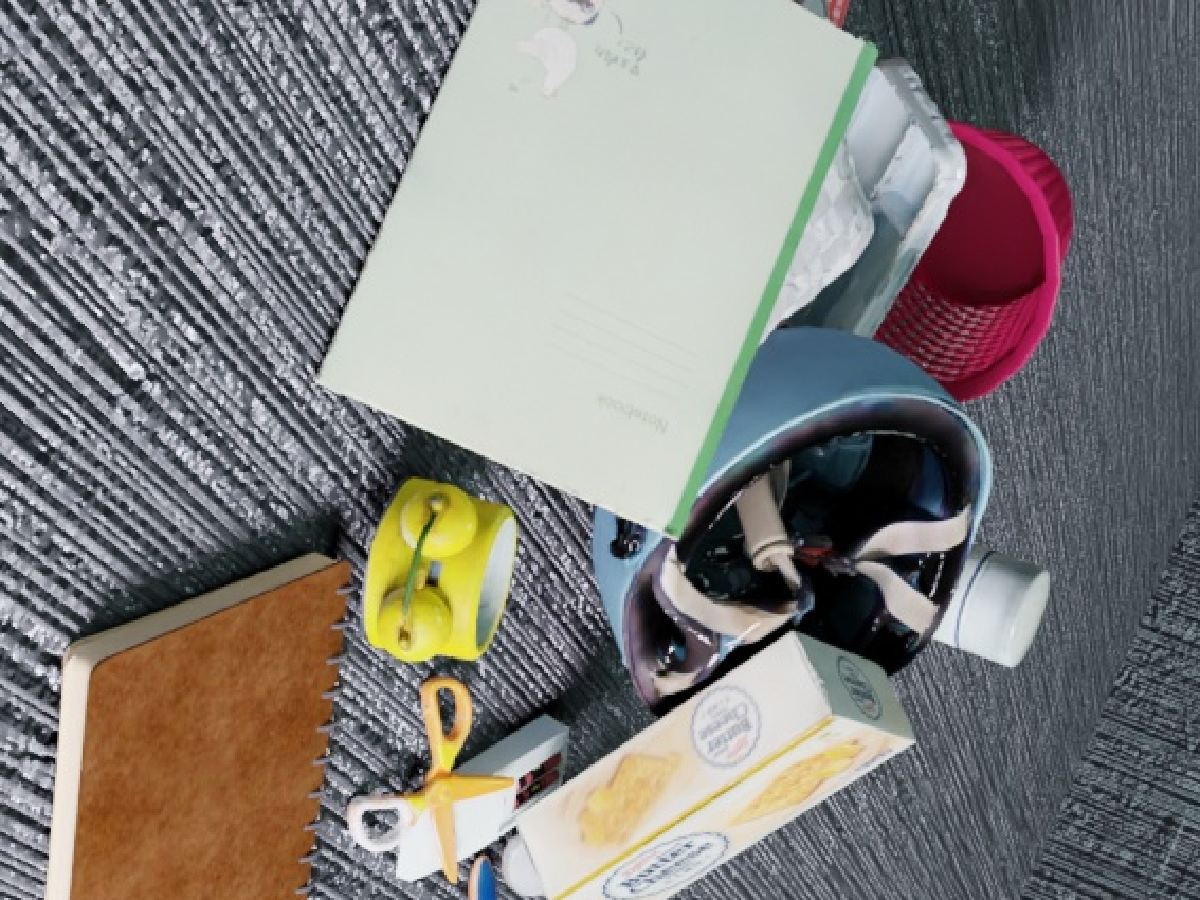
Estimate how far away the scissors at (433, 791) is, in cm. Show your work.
Opposite edges: (465, 684), (372, 852)
True span parallel to the image plane: about 10.1 cm
Span in pixels = sqrt((465 - 372)^2 + (852 - 684)^2) = 192 px
Focal length: about 1940 px
Depth = focal length * true span / span in pixels = 1940 * 10.1 / 192 = 102.1 cm
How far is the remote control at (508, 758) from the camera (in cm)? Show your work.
Opposite edges: (400, 879), (562, 722)
True span parallel to the image plane: about 12.9 cm
Span in pixels = sqrt((562 - 400)^2 + (879 - 722)^2) = 226 px
Depth = focal length * true span / span in pixels = 1940 * 12.9 / 226 = 110.7 cm
